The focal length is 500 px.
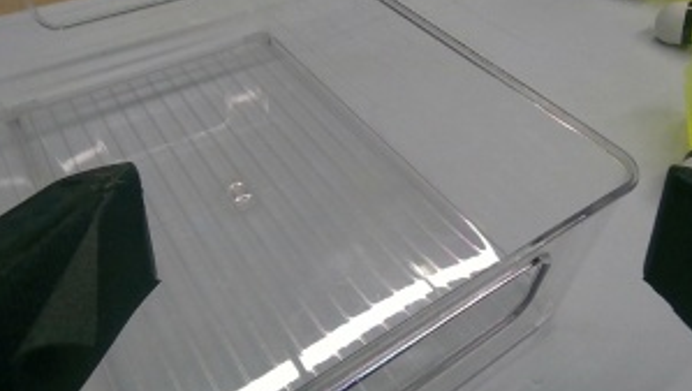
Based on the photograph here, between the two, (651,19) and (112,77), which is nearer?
(112,77)

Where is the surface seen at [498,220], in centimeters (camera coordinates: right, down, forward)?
(6.9, 1.2, 22.3)

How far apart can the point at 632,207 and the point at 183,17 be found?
0.996ft

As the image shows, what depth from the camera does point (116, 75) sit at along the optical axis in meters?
0.31

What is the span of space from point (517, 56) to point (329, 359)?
9.14 inches

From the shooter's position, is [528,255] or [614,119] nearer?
[528,255]

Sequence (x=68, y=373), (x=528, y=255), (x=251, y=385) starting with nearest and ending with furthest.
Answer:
1. (x=68, y=373)
2. (x=528, y=255)
3. (x=251, y=385)

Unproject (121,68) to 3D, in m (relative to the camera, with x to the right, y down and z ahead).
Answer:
(-0.134, -0.076, 0.313)

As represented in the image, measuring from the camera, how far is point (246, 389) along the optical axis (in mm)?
173

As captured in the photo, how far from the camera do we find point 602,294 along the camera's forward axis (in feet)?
0.64

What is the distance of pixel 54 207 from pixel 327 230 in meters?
0.15

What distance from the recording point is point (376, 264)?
20.8 centimetres

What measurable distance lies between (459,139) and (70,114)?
0.21m

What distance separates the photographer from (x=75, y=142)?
0.27 m

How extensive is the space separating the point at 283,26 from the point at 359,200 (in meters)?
0.14

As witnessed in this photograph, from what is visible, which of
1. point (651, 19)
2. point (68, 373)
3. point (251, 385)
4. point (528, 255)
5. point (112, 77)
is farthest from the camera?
point (651, 19)

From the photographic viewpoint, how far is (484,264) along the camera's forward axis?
207mm

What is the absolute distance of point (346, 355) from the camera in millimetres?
181

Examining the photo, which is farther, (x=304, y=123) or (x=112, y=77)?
(x=112, y=77)

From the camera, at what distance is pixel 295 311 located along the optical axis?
0.19 meters

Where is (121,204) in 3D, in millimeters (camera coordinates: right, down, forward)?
(-35, 2, 80)

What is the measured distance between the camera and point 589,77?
0.985ft

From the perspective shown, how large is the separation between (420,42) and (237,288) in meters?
0.12
